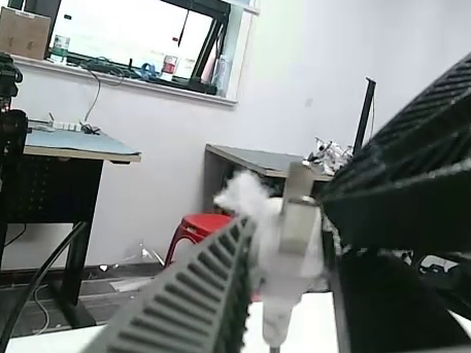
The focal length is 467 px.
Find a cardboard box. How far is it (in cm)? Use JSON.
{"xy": [22, 32], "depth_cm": 177.4}
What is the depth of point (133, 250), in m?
2.117
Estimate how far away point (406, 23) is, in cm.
288.9
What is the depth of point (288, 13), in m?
2.483
